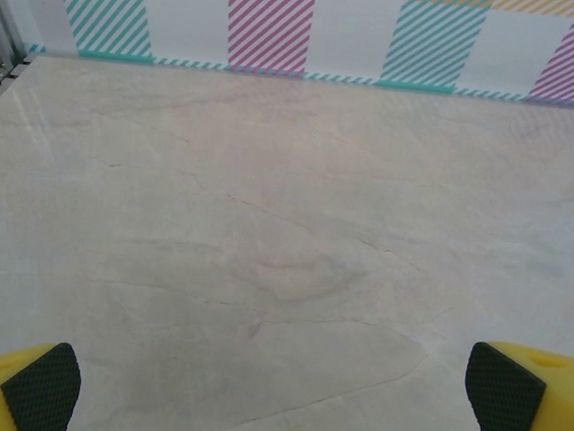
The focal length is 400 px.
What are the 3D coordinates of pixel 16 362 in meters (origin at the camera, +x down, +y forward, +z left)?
(0.030, 0.077, 0.054)

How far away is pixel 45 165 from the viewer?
0.304m

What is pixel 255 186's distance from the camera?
0.313m

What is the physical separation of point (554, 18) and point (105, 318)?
485 millimetres

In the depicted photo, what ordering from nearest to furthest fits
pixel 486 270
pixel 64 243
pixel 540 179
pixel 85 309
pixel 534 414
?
1. pixel 534 414
2. pixel 85 309
3. pixel 64 243
4. pixel 486 270
5. pixel 540 179

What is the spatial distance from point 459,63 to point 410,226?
0.796ft

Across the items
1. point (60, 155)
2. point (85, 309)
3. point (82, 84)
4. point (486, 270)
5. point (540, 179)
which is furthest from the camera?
point (82, 84)

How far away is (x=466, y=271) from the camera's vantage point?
280 mm

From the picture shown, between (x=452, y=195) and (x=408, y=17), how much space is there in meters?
0.200

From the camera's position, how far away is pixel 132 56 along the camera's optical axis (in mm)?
438

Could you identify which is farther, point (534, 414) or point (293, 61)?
point (293, 61)

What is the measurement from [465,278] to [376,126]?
170mm

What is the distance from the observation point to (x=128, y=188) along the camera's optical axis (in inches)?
11.71

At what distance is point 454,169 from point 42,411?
0.346 metres

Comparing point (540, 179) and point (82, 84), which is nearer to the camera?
point (540, 179)

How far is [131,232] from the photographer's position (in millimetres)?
271

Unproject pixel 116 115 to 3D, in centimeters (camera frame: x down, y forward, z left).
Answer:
(-9.1, 35.4, 15.5)

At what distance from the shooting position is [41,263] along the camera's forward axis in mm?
246

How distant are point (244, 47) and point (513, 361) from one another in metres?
0.418

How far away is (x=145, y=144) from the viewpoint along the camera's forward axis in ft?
1.088

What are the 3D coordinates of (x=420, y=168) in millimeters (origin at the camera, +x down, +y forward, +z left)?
(-41, 349, -114)

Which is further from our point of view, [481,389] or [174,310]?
[174,310]

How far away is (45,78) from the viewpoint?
37.9cm
